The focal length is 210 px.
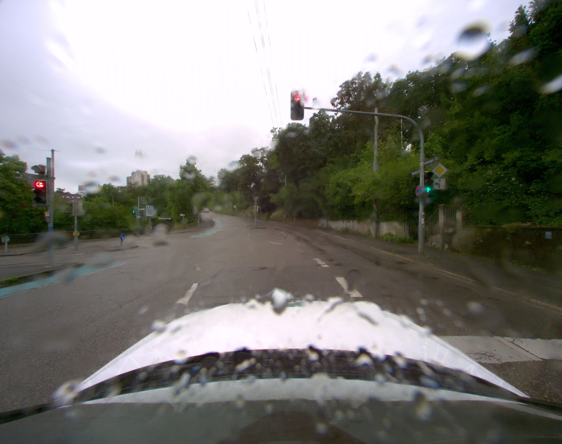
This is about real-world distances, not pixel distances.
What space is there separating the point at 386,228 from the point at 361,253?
18.9 feet

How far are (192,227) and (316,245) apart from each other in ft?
82.5

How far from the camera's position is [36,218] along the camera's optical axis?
2141 centimetres

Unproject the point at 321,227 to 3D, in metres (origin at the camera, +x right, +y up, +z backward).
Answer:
(4.81, -0.84, -27.65)

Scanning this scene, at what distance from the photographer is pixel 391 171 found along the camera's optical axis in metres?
12.9

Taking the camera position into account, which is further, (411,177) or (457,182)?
(411,177)

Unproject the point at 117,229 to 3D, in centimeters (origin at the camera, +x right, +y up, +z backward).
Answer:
(-1949, -101, -2451)

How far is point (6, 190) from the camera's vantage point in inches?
802

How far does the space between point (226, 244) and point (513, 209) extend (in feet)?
42.5

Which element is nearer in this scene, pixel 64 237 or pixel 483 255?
pixel 483 255

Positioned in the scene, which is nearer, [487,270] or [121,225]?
[487,270]

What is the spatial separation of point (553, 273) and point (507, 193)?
2.66 m

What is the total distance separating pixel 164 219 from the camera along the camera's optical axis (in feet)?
195

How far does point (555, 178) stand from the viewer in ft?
20.1

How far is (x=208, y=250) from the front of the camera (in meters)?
11.1

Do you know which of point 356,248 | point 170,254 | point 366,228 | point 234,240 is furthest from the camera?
point 366,228

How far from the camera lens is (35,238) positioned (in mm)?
20796

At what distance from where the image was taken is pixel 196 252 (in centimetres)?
1028

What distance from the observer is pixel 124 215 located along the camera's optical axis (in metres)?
25.4

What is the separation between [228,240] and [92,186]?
76.0 meters

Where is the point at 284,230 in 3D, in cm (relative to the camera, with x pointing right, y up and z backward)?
(-9, -111, -2374)

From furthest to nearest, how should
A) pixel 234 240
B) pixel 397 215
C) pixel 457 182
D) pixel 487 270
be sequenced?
pixel 234 240 > pixel 397 215 > pixel 457 182 > pixel 487 270

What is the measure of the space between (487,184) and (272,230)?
766 inches
